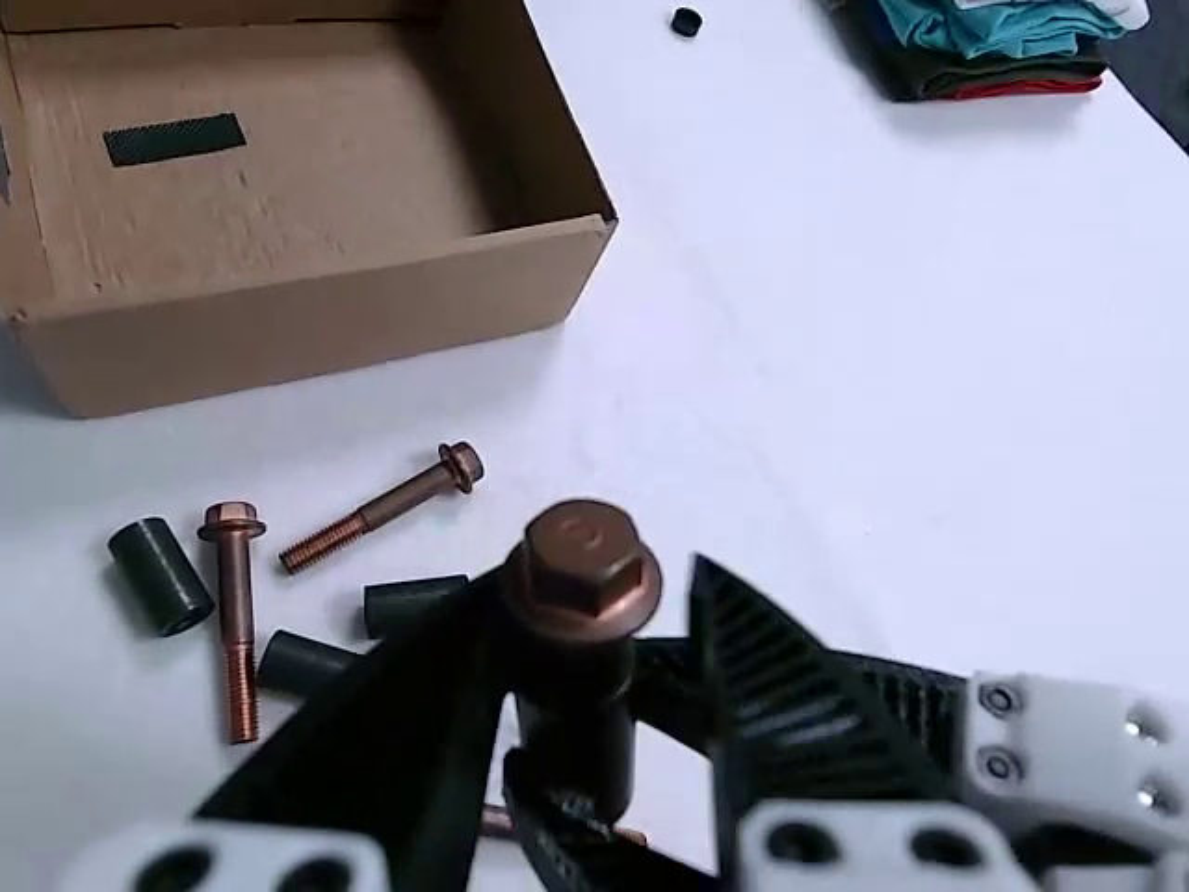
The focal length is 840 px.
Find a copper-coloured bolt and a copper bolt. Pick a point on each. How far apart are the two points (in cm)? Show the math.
Copper-coloured bolt: pixel (580, 577), depth ~ 10.3 cm
Copper bolt: pixel (459, 469), depth ~ 30.0 cm
Gap in the image plane ~ 4.7 cm
Depth gap = 30.0 - 10.3 = 19.7 cm
Distance = sqrt(gap in the image plane**2 + depth gap**2) = sqrt(4.7**2 + 19.7**2) = 20.3 cm
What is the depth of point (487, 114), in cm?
38.5
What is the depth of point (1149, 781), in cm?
10.4
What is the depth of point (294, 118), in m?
0.37
